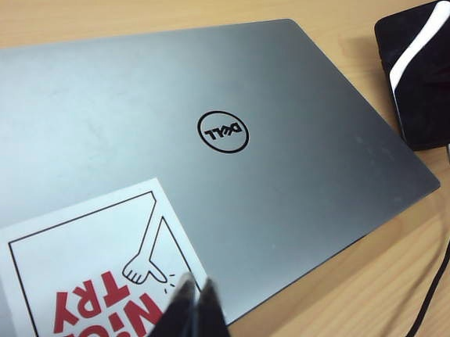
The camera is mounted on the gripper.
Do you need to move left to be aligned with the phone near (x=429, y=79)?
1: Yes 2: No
2: No
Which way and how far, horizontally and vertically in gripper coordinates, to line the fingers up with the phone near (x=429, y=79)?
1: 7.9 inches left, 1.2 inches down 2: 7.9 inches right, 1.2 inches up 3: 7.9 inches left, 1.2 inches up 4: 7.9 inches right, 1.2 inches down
4: 7.9 inches right, 1.2 inches down
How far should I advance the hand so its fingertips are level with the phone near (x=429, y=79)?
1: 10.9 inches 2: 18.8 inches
1: 10.9 inches
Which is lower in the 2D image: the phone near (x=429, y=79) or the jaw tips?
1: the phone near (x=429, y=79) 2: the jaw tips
2: the jaw tips
